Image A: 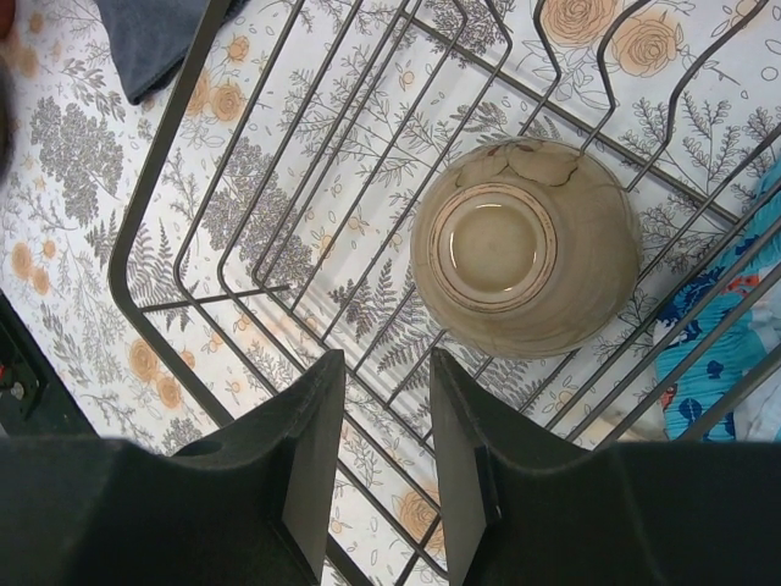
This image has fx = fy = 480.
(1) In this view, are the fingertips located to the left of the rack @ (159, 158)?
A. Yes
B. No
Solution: B
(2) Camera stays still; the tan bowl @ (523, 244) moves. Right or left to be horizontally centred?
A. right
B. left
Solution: B
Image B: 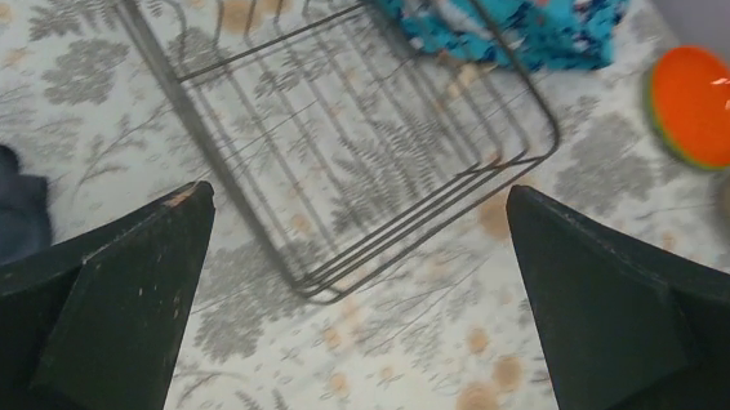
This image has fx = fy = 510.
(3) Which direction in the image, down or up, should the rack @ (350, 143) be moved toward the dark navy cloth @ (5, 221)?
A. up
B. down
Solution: B
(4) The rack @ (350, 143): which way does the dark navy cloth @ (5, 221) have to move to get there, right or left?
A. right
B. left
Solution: A
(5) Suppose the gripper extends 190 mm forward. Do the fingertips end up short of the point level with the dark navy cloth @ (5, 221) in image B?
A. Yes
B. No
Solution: B
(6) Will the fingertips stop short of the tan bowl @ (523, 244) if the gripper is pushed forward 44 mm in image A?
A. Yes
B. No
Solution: A
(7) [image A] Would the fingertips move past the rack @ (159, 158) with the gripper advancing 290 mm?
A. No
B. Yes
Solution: B
